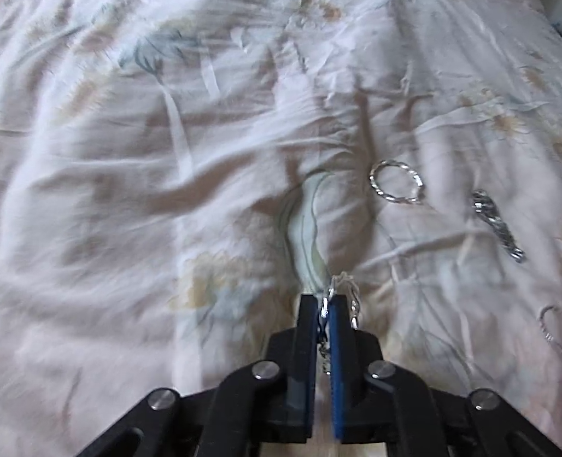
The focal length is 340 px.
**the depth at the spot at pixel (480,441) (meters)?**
The spot at pixel (480,441) sits about 0.050 m away.

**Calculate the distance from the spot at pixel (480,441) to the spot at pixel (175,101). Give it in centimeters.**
Best guess: 24.4 cm.

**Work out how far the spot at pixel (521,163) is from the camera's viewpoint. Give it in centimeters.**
25.9 cm or so.

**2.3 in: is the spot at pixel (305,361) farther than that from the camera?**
yes

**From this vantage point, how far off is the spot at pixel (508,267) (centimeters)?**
Looks like 20.6 cm.

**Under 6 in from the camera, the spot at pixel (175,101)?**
no

